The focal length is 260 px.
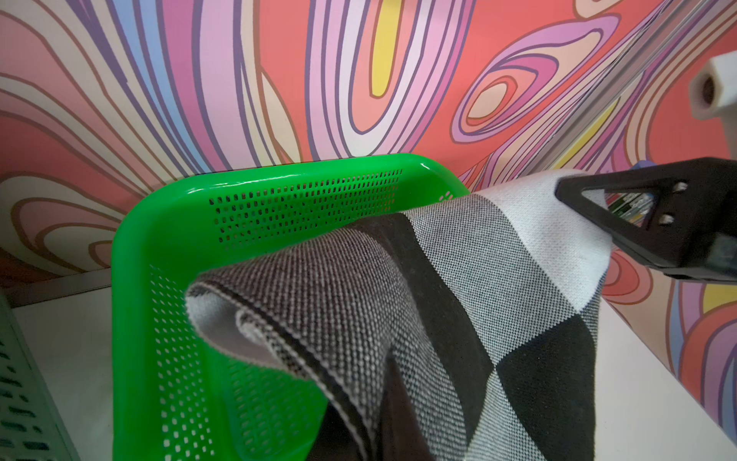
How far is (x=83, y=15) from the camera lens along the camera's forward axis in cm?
16.0

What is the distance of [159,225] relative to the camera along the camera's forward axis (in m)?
0.21

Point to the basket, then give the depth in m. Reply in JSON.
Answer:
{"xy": [168, 239], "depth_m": 0.224}

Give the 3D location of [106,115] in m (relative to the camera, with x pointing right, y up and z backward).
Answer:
(-0.204, 0.081, -0.199)

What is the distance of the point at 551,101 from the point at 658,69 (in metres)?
0.16

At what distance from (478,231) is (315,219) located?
0.655ft

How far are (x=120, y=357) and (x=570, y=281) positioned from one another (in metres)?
0.30

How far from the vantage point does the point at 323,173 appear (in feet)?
0.95

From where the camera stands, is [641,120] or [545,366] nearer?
[545,366]

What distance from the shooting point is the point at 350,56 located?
24.9 cm

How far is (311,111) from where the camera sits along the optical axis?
0.27 meters

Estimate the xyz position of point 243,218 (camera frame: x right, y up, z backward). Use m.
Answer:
(-0.133, 0.009, -0.273)

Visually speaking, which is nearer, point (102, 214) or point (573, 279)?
point (573, 279)

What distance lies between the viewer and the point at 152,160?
236 mm

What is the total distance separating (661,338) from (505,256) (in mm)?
537

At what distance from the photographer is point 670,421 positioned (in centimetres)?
34.9

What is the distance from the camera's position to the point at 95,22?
0.540 ft

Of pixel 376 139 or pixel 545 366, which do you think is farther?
pixel 376 139
